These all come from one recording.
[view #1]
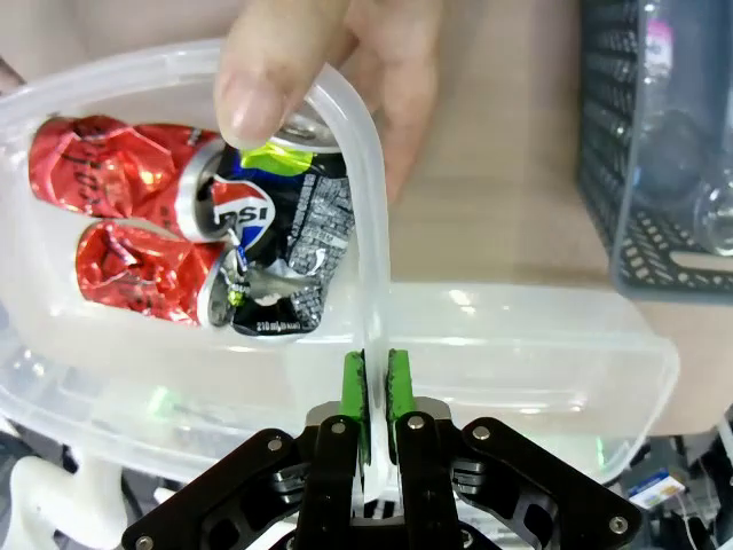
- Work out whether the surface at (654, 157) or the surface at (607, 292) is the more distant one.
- the surface at (607, 292)
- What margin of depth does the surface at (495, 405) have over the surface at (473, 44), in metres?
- 0.193 metres
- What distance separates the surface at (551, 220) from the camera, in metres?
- 0.323 metres
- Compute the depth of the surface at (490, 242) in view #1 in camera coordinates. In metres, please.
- 0.344 metres
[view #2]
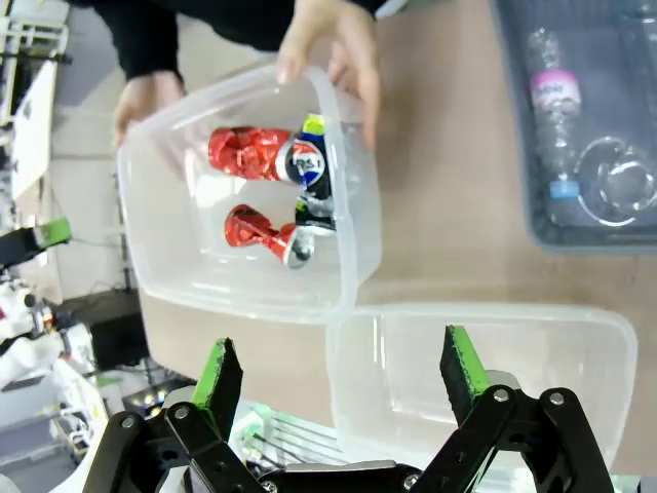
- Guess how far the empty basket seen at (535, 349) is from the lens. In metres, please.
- 0.376 metres
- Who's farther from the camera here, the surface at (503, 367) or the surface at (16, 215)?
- the surface at (16, 215)
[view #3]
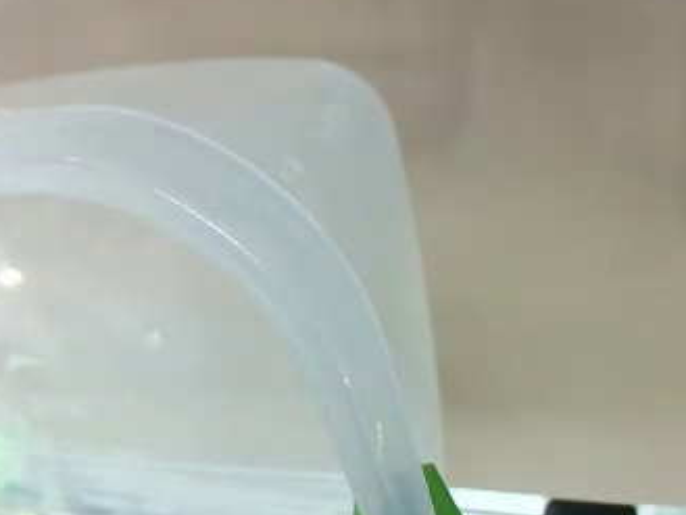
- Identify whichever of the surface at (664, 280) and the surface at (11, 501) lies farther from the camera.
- the surface at (664, 280)
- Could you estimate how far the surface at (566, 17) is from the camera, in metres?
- 0.270 metres
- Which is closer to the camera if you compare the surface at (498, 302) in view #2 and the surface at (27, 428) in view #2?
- the surface at (498, 302) in view #2
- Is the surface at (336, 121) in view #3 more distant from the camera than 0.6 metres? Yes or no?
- no
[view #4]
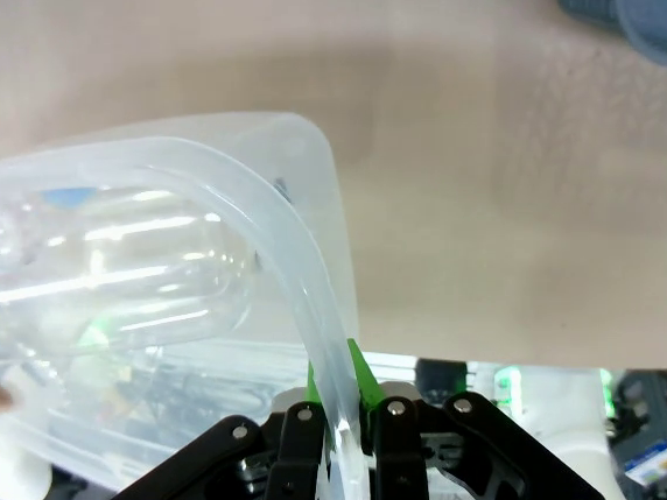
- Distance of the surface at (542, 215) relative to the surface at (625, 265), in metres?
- 0.096 metres
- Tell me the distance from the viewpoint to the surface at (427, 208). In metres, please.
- 0.315 metres
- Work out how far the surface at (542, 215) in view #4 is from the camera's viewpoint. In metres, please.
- 0.296 metres
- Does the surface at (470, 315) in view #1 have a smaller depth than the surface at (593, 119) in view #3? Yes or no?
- no
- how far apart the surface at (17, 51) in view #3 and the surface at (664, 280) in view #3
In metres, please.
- 0.319 metres
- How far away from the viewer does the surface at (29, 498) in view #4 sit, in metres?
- 0.428 metres
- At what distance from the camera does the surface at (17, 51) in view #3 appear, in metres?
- 0.340 metres
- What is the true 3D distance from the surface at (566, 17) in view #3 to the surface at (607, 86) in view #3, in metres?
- 0.032 metres
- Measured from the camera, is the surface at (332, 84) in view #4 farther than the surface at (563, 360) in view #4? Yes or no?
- no
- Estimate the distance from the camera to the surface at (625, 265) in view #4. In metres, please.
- 0.300 metres
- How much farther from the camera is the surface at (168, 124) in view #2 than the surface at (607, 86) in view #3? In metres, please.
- 0.118 metres
